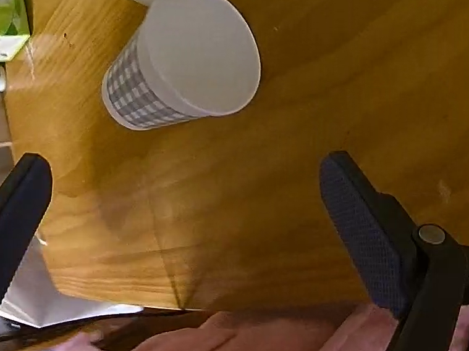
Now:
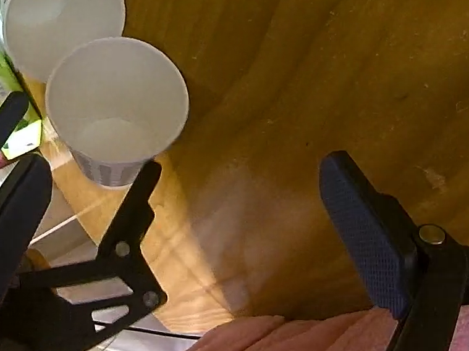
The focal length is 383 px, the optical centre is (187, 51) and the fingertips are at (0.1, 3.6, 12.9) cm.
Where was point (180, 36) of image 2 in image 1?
[267, 4]
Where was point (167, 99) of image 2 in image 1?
[237, 63]
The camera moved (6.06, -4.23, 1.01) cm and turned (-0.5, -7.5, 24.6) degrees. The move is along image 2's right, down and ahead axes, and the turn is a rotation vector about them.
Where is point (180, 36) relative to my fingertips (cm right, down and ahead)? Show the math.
Match in image 1: (267, 4)
Lens distortion: small
Without the rotation = (267, 4) rotated by (0.5, 7.5, -24.6) degrees = (291, -42)
Parallax in x = 291 − 180 = 111 px
Pixels from centre = 291 − 187 = 104 px
Depth = (focal length × move right − pixels from centre × move ahead) ÷ parallax = (383 × 6.06 − 104 × 1.01) ÷ 111 = (2320.98 − 105.04) ÷ 111 = 2215.94 ÷ 111 = 20.0 cm
Right of the camera = (x − centre x) × depth ÷ focal length = (180 − 187) × 20.0 ÷ 383 = -0.4 cm
Down from the camera = (y − centre y) × depth ÷ focal length = (36 − 51) × 20.0 ÷ 383 = -0.8 cm
Offset = (right, down, depth) − fingertips = (-0.4, -0.8, 20.0) − (0.1, 3.6, 12.9) = (-0.5, -4.4, 7.1) cm
Would the fingertips close on that exact spot? no
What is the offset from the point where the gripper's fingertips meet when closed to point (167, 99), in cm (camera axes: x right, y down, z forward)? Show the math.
Match in image 1: (237, 63)
Lens distortion: small
Without the rotation = (237, 63) rotated by (0.5, 7.5, -24.6) degrees = (287, 27)
Parallax in x = 287 − 167 = 120 px
Pixels from centre = 287 − 187 = 100 px
Depth = (focal length × move right − pixels from centre × move ahead) ÷ parallax = (383 × 6.06 − 100 × 1.01) ÷ 120 = (2320.98 − 101) ÷ 120 = 2219.98 ÷ 120 = 18.5 cm
Right of the camera = (x − centre x) × depth ÷ focal length = (167 − 187) × 18.5 ÷ 383 = -1.0 cm
Down from the camera = (y − centre y) × depth ÷ focal length = (99 − 51) × 18.5 ÷ 383 = 2.3 cm
Offset = (right, down, depth) − fingertips = (-1.0, 2.3, 18.5) − (0.1, 3.6, 12.9) = (-1.1, -1.3, 5.6) cm
Would the fingertips close on that exact spot? no
